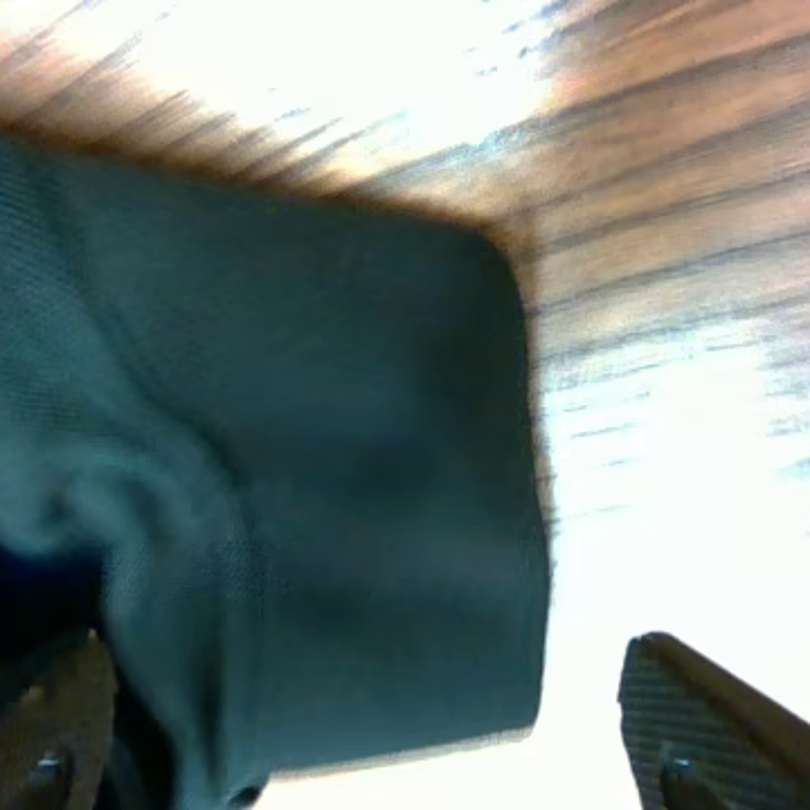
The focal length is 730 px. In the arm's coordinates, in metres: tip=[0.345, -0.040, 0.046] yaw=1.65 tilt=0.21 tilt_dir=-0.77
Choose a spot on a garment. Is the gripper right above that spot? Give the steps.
Garment: at (68, 390)
Spot straight below the gripper: (404, 469)
Gap right in the image ≈ -0.059 m
Gap up in the image ≈ 0.014 m
Image right, in the arm's axes = (cos(yaw), sin(yaw)) = (cos(1.65), sin(1.65)) = (-0.079, 0.997)
Image up, in the arm's axes = (-sin(yaw), cos(yaw)) = (-0.997, -0.079)
Move = gap right * image right + gap up * image up = -0.059 * (-0.079, 0.997) + 0.014 * (-0.997, -0.079) = (-0.009, -0.060) m
New position = tip + move = (0.345, -0.040) + (-0.009, -0.060) = (0.336, -0.100) m
Length of the move = sqrt((-0.009)^2 + (-0.060)^2) = 0.061 m
Lined up (within 0.02 m)? 0.061 >= 0.02, so no
